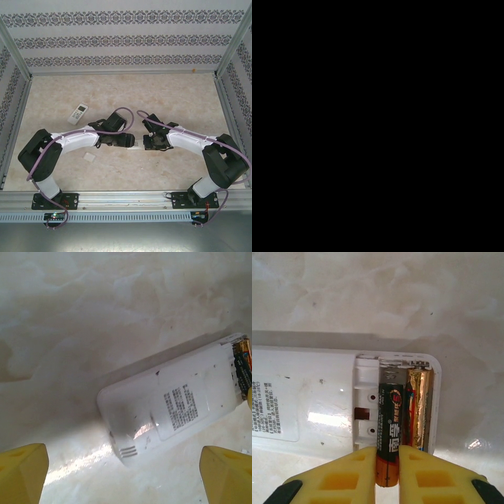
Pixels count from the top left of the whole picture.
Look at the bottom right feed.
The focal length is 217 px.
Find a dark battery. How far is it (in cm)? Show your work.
Position in the image: (389, 417)
Endpoints: (386, 487), (391, 383)
Size in pixels = sqrt((391 - 386)**2 + (487 - 383)**2) = 104 px
Real size ~ 4.5 cm
Distance from the camera = focal length * real size / size in pixels = 217 * 4.5 / 104 = 9.4 cm
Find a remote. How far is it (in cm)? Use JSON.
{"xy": [292, 400], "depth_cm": 9.7}
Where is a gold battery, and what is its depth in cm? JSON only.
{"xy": [420, 406], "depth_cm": 9.2}
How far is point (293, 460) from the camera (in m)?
0.126
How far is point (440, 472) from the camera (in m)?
0.071
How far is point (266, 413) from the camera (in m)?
0.100
